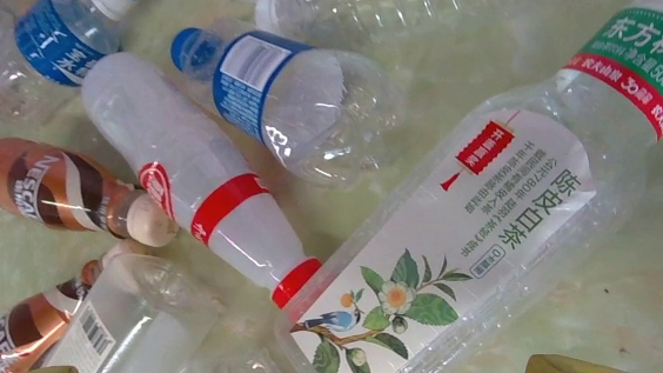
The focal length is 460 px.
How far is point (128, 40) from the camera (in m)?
0.376
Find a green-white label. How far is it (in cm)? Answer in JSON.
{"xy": [625, 55], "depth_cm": 14.6}
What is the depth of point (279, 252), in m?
0.226
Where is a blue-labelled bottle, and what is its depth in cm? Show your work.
Position in the image: (326, 110)
Edge pixels: (270, 150), (299, 43)
Size in pixels = √((299 − 270)² + (150 − 43)²) = 111 px
Physical size ≈ 5.3 cm
Depth = focal length × physical size ÷ size in pixels = 460 × 5.3 ÷ 111 = 22.0 cm
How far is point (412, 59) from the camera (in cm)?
24.2
